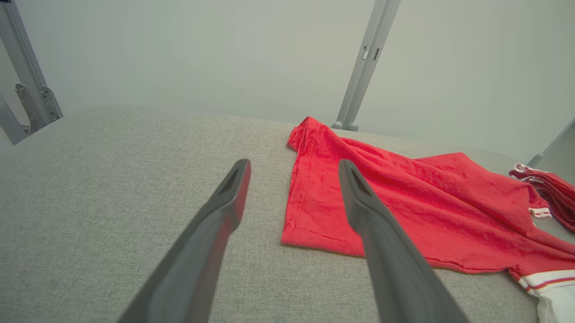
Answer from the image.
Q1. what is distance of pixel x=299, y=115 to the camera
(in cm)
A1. 77.1 centimetres

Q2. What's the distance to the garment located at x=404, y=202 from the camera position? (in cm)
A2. 28.4 centimetres

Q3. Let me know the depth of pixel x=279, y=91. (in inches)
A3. 27.8 inches

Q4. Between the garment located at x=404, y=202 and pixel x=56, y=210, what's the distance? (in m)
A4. 0.392 metres

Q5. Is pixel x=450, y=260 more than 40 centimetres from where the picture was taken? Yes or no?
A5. No

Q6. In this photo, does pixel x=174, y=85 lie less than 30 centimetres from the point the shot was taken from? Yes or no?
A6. No

